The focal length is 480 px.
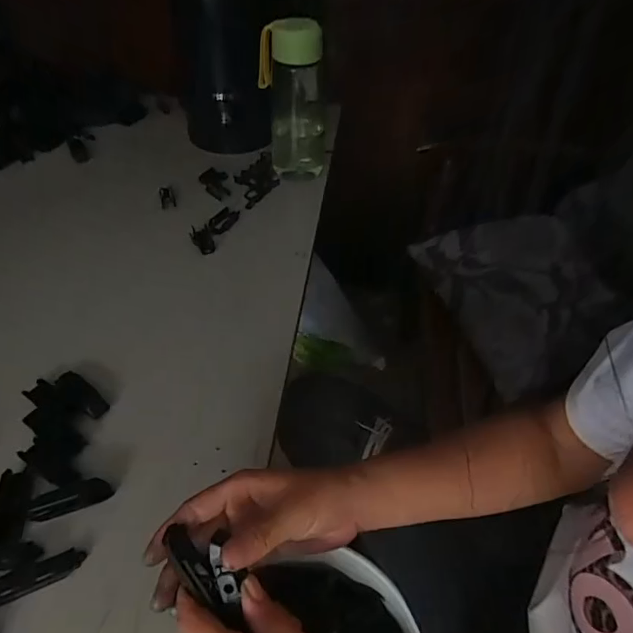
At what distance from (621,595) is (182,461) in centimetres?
33.4

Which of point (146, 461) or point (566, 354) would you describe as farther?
point (566, 354)

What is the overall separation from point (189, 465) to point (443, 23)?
950mm

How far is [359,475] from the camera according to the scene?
32.4cm

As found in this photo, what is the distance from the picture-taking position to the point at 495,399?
0.748 m

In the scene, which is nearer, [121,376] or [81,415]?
[81,415]

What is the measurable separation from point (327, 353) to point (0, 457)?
0.783 metres

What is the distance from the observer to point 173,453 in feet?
1.395

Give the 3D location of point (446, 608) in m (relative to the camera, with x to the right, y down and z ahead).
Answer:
(0.138, 0.312, 0.484)

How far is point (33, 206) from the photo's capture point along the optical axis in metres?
0.688

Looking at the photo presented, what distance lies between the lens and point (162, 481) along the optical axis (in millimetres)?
402

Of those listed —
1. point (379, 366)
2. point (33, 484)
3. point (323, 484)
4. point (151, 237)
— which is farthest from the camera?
point (379, 366)

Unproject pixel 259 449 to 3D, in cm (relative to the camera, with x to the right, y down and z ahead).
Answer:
(-5.2, 12.4, 43.1)

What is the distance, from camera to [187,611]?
261 millimetres

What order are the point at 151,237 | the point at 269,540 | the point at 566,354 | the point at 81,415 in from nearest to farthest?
the point at 269,540 < the point at 81,415 < the point at 151,237 < the point at 566,354

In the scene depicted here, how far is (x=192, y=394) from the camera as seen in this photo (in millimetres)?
483

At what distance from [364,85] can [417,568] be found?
101.9 centimetres

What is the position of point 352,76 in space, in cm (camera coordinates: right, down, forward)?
(7.7, -51.4, 111.6)

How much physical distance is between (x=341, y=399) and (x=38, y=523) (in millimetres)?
334

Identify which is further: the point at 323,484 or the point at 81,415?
the point at 81,415

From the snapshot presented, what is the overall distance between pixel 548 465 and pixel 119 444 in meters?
0.364

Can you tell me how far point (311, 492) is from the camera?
11.88 inches

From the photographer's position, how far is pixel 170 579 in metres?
0.285
